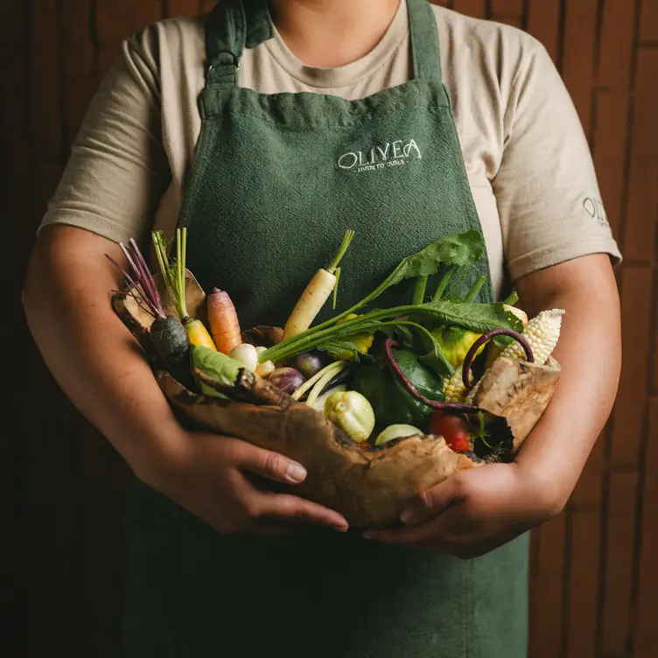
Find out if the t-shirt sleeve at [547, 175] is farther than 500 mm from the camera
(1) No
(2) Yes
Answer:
2
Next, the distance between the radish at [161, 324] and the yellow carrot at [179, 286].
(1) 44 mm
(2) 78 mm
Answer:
2
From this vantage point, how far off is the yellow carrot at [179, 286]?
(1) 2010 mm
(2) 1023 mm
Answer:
2
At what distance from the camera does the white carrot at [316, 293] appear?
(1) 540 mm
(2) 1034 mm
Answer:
2
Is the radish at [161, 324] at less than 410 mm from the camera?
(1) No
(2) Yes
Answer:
1
